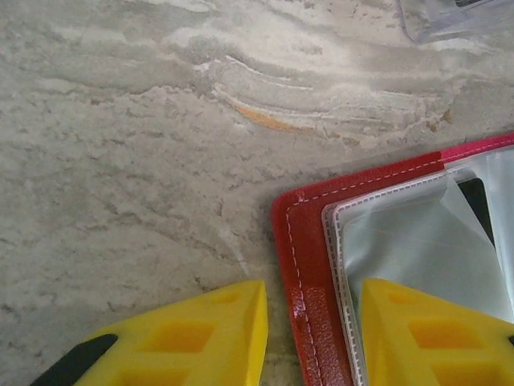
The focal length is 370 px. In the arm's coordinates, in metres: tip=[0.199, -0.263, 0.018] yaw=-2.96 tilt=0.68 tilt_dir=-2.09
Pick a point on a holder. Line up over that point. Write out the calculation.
Holder: at (304, 255)
Going straight down, the gripper lands at: (308, 297)
Offset right in the picture: about -0.001 m
Offset up in the picture: about 0.010 m
Picture right, in the arm's axes = (cos(yaw), sin(yaw)) = (cos(-2.96), sin(-2.96)) = (-0.984, -0.181)
Picture up, in the arm's axes = (-sin(yaw), cos(yaw)) = (0.181, -0.984)
Move = offset right * picture right + offset up * picture up = -0.001 * (-0.984, -0.181) + 0.010 * (0.181, -0.984) = (0.003, -0.010) m
Target = tip + move = (0.199, -0.263) + (0.003, -0.010) = (0.202, -0.273) m
Distance to move = sqrt(0.003^2 + (-0.010)^2) = 0.010 m
Lined up to begin with (within 0.02 m)? 0.010 < 0.02, so yes
